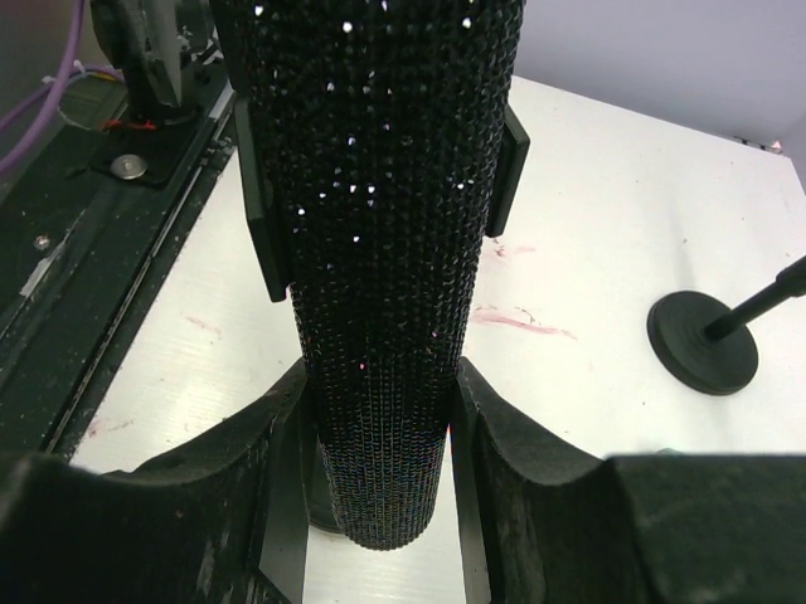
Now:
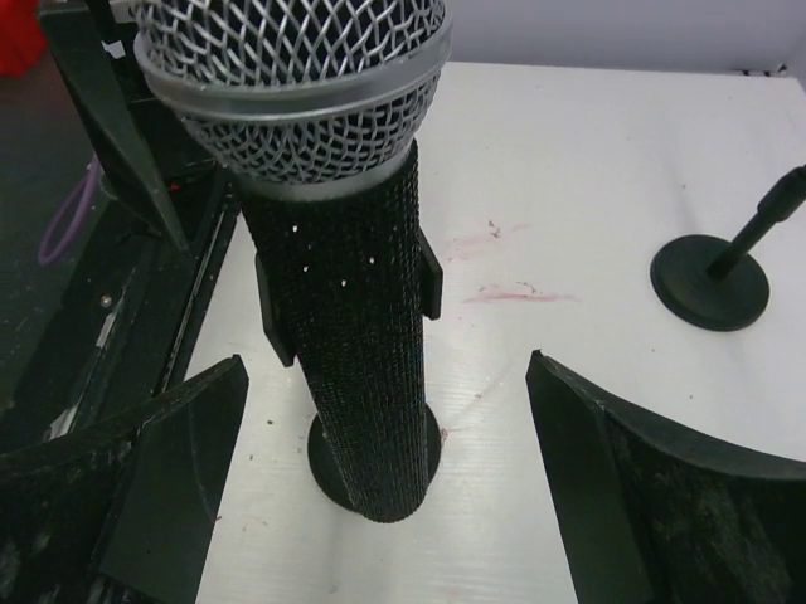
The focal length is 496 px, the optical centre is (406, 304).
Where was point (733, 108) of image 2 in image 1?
[735, 174]
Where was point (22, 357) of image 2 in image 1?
out of view
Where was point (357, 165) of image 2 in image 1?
moved
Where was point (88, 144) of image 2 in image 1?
[48, 53]
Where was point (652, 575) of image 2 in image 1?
on the gripper
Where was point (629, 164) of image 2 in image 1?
[636, 207]
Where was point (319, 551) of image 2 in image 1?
hidden
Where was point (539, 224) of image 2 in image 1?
[544, 250]
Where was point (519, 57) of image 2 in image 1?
[538, 75]
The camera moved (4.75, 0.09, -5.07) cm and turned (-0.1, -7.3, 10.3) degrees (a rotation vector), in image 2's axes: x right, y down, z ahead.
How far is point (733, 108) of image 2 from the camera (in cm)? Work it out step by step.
Same point in image 1: (735, 174)
Lens distortion: small
Corrected for the turn = (735, 174) rotated by (0.1, 7.3, -10.3) degrees = (802, 92)
Parallax in x = 802 - 733 = 69 px
Pixels from centre = 802 - 406 = 396 px
Depth = (focal length * move right - pixels from centre * move ahead) / parallax = (496 * 4.75 - 396 * (-5.07)) / 69 = (2356 - (-2007.72)) / 69 = 4363.72 / 69 = 63.2 cm
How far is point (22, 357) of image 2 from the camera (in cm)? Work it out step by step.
Same point in image 1: out of view, so can't triangulate
Depth: about 45.3 cm
